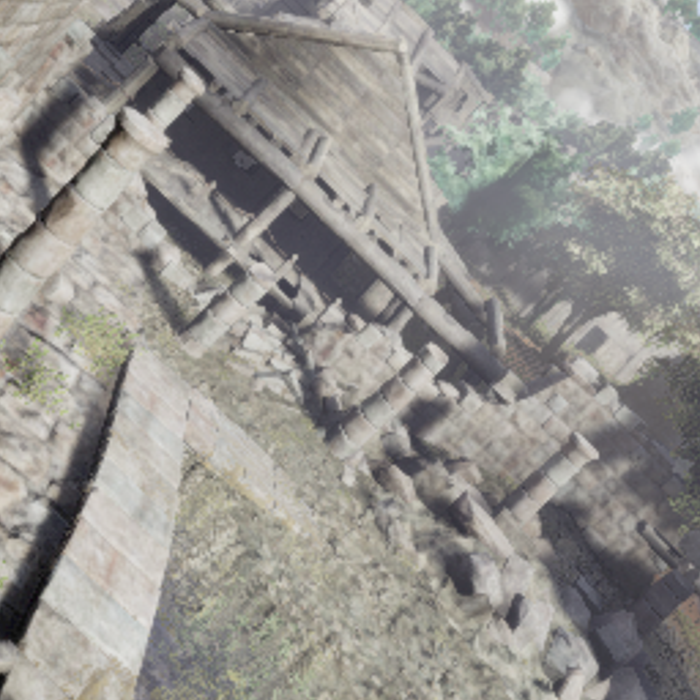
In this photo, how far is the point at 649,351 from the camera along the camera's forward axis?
172 ft

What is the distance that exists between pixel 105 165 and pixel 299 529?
795 centimetres

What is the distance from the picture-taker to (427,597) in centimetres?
1619

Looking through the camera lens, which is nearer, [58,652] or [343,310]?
[58,652]

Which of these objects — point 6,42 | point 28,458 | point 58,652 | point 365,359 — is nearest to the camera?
point 58,652

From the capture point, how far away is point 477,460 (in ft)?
69.9

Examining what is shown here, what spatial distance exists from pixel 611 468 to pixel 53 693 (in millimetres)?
15995

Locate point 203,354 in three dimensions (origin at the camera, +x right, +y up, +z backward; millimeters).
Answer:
(-2873, 10, -17193)

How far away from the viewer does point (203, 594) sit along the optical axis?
1201cm

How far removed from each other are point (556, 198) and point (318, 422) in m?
18.0

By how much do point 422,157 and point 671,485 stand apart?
9.43 meters

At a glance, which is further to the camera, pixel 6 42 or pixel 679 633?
pixel 679 633

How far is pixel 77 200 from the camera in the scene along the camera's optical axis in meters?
8.62

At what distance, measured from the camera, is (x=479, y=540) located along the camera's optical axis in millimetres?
17739

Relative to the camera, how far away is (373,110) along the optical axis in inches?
887

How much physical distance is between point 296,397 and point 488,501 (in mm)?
4501

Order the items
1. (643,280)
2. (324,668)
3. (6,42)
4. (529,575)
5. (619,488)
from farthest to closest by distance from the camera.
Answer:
(643,280) → (619,488) → (529,575) → (324,668) → (6,42)

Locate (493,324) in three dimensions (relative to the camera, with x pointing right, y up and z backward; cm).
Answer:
(358, 87, -2351)

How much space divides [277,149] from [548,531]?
1013cm

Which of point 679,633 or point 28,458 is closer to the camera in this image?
point 28,458

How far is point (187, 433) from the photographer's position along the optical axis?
14.1 metres

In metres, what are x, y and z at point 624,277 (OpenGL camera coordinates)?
(9.68, 2.91, -33.04)

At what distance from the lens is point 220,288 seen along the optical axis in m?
19.4
